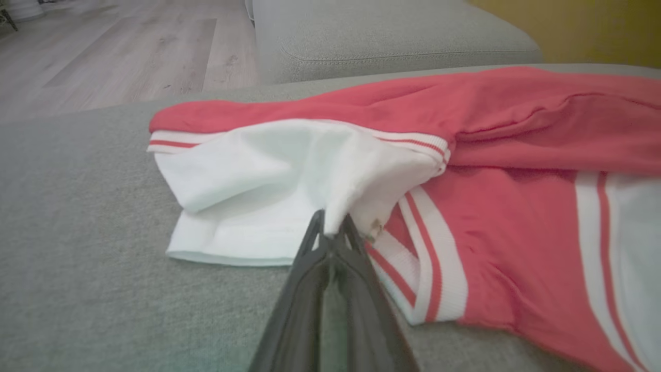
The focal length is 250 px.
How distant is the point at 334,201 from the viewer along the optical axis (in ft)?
0.312

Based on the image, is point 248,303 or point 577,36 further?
point 577,36

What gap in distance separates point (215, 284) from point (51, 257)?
3.18 inches

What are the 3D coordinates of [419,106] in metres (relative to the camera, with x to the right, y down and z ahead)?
(0.051, -0.053, 0.144)

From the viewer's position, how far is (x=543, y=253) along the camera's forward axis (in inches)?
3.82

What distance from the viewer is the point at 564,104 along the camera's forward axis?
13.0 centimetres

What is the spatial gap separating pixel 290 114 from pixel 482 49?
1.547 feet

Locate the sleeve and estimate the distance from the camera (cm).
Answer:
[289, 175], 12.0 cm

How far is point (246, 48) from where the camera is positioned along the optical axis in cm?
133.4

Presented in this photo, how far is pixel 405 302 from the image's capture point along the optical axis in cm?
9.3

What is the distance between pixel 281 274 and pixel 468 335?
7.3 centimetres

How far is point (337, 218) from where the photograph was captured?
0.091m

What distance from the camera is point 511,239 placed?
0.101 meters

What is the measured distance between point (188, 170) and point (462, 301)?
5.18 inches

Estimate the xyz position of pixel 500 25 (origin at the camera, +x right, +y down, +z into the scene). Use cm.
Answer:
(34.8, -35.1, 49.5)

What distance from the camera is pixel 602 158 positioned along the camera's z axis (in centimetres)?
12.3

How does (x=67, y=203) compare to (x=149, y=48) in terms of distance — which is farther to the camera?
(x=149, y=48)
